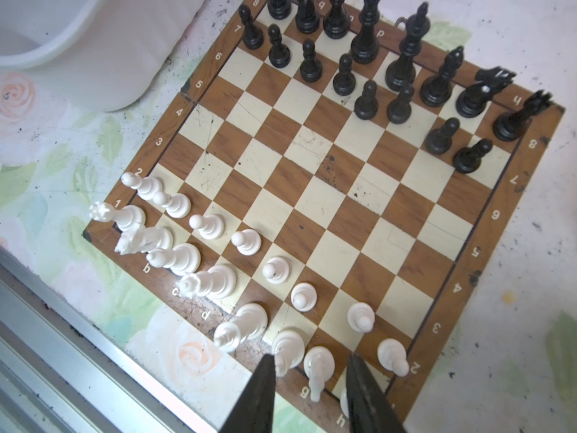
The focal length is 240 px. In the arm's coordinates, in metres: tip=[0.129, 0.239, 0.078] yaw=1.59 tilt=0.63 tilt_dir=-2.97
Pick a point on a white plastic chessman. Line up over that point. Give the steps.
White plastic chessman: at (318, 363)
Going straight down, the gripper lands at: (317, 331)
Gap right in the image ≈ 0.001 m
Gap up in the image ≈ -0.015 m
Image right, in the arm's axes = (cos(yaw), sin(yaw)) = (cos(1.59), sin(1.59)) = (-0.019, 1.000)
Image up, in the arm's axes = (-sin(yaw), cos(yaw)) = (-1.000, -0.019)
Move = gap right * image right + gap up * image up = 0.001 * (-0.019, 1.000) + (-0.015) * (-1.000, -0.019) = (0.015, 0.001) m
Target = tip + move = (0.129, 0.239) + (0.015, 0.001) = (0.144, 0.240) m
Length of the move = sqrt(0.015^2 + 0.001^2) = 0.015 m
Already lined up (within 0.02 m)? 0.015 < 0.02, so yes
